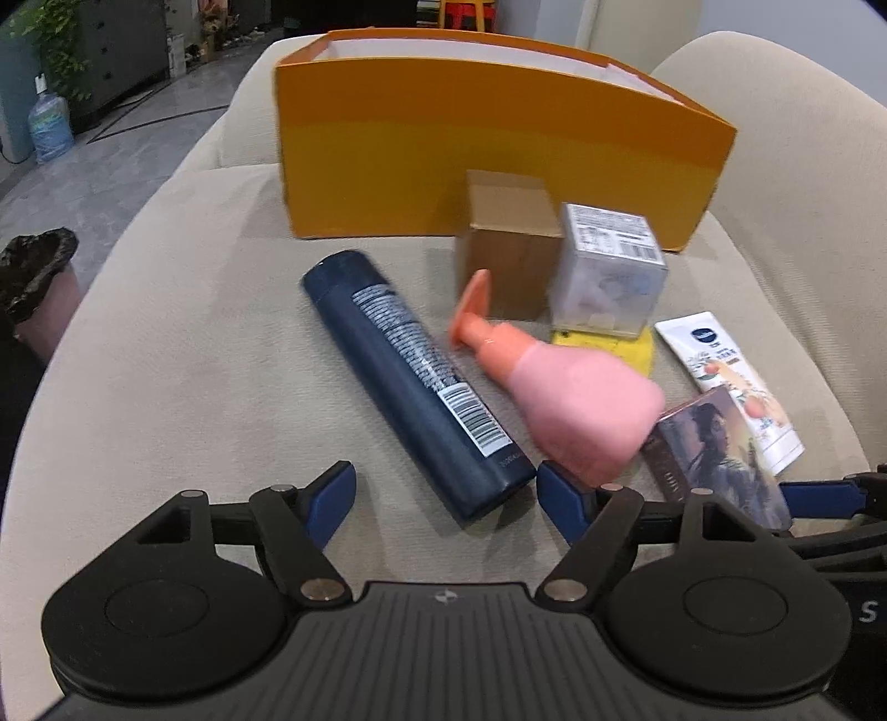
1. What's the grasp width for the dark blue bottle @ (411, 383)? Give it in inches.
Roughly 1.3 inches.
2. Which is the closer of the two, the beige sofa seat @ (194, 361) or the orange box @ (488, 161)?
The beige sofa seat, by the look of it.
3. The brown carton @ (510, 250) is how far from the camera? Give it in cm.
Estimated at 17.6 centimeters.
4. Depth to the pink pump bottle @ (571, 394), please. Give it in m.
Close to 0.149 meters.
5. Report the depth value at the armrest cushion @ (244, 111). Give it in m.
That's 0.343 meters.
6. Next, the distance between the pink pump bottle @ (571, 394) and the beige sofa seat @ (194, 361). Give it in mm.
They're about 180 millimeters apart.
